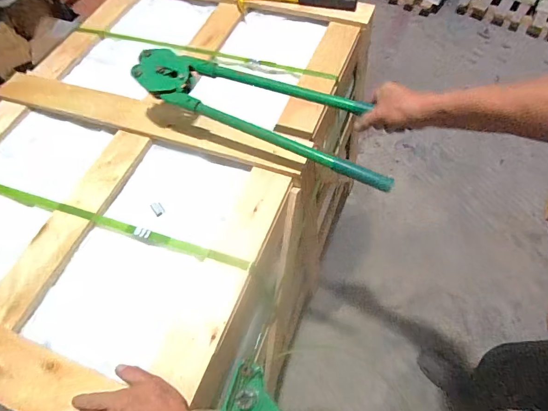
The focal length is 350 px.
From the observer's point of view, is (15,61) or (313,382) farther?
(15,61)

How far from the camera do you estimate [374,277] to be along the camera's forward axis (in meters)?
1.344

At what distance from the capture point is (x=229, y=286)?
559 millimetres

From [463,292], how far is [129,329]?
4.103ft

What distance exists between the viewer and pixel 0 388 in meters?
0.509

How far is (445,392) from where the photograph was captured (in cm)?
109.2

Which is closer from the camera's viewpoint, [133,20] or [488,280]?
[133,20]

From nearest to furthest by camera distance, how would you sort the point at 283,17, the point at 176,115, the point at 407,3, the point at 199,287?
the point at 199,287 < the point at 176,115 < the point at 283,17 < the point at 407,3

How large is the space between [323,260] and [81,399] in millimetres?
1010

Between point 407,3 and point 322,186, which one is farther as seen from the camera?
point 407,3

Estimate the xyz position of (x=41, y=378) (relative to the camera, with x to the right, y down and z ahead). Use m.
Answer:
(-0.325, 0.245, 0.513)

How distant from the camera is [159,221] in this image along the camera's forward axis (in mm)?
660

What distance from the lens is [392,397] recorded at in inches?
44.10

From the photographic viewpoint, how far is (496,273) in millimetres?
1349

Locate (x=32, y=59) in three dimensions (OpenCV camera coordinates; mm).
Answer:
(-1200, -727, 1852)

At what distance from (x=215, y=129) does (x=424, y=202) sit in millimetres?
1131

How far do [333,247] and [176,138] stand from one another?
2.865 feet

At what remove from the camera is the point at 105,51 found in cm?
95.0

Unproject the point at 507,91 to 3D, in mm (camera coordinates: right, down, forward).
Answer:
(296, -144, 418)

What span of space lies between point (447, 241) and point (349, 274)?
47.5 centimetres

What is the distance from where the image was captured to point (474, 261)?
1388mm

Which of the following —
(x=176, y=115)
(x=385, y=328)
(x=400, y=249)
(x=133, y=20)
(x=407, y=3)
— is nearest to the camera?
(x=176, y=115)

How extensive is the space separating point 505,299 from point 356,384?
0.687 m
